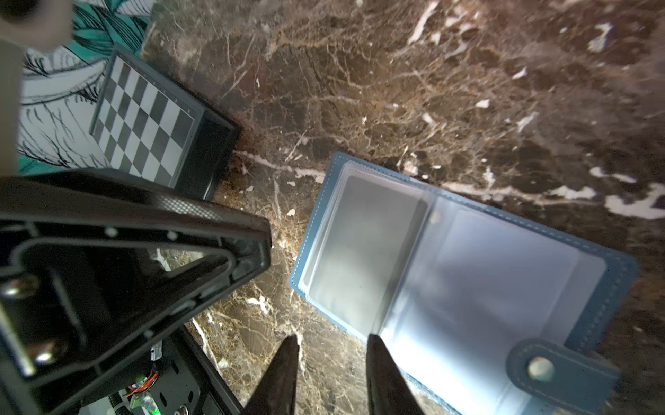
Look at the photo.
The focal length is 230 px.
In camera coordinates, the checkerboard plate at <143, 118> has a depth of 26 centimetres.
The spot at <242, 310> lies at roughly 21 centimetres from the camera.
By my estimate, the grey card at <360, 251> is 15 centimetres from the camera.
From where the picture was taken, the spot at <409, 105> is about 15 centimetres away.
Of the spot at <403, 107> and the spot at <88, 85>, nearest the camera position is the spot at <403, 107>.
In this image, the depth of the spot at <408, 169> is roughly 15 centimetres.
In the real scene, the checkerboard plate at <143, 118> and the spot at <242, 310> are separated by 23 centimetres, point to point.
The distance of the grey card at <360, 251> from the spot at <88, 85> is about 50 centimetres.
